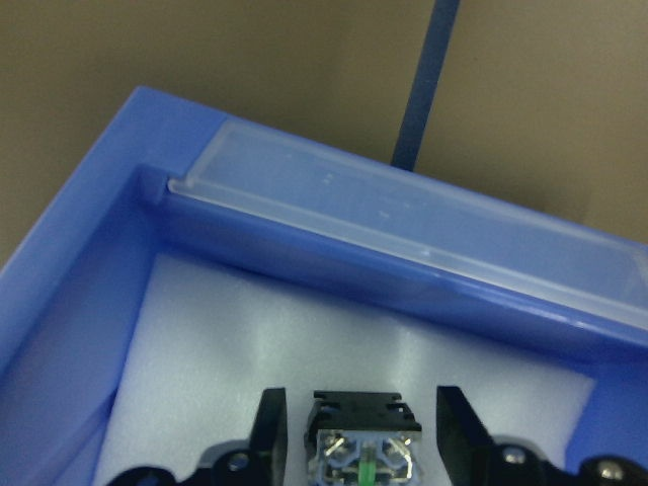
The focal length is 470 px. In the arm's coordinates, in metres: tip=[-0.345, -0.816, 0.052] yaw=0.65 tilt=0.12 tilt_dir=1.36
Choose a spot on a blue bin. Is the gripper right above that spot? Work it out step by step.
Blue bin: at (180, 176)
Spot straight below the gripper: (360, 412)
Gap right in the image ≈ -0.051 m
Gap up in the image ≈ 0.078 m
Image right, in the arm's axes = (cos(yaw), sin(yaw)) = (cos(0.65), sin(0.65)) = (0.796, 0.605)
Image up, in the arm's axes = (-sin(yaw), cos(yaw)) = (-0.605, 0.796)
Move = gap right × image right + gap up × image up = -0.051 × (0.796, 0.605) + 0.078 × (-0.605, 0.796) = (-0.088, 0.031) m
New position = tip + move = (-0.345, -0.816) + (-0.088, 0.031) = (-0.433, -0.785) m
Distance to move = √((-0.088)² + 0.031²) = 0.093 m
Lined up (within 0.02 m)? 0.093 ≥ 0.02, so no
